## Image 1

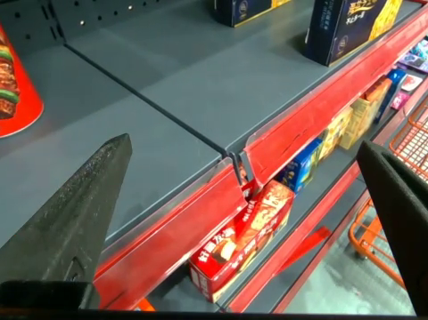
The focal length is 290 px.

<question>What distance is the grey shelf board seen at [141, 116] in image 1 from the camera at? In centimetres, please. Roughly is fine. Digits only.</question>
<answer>27</answer>
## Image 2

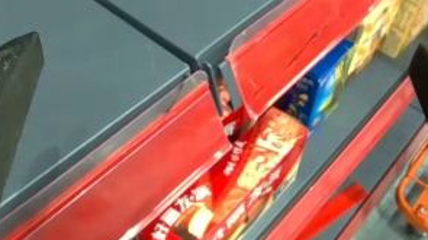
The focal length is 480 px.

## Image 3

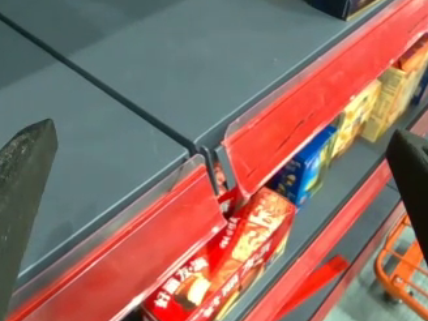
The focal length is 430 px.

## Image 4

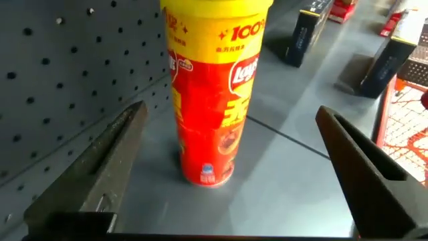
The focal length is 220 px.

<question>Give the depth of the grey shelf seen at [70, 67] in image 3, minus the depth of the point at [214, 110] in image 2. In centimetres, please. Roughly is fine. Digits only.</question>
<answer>5</answer>
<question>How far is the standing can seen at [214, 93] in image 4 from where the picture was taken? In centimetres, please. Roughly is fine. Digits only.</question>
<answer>16</answer>
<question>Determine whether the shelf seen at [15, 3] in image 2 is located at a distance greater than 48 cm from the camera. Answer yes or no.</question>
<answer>No.</answer>
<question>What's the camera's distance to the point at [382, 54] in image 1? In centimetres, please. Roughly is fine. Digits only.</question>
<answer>39</answer>
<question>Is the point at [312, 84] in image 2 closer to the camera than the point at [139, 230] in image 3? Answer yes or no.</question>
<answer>No.</answer>
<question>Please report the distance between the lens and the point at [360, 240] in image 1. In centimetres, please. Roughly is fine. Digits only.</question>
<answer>108</answer>
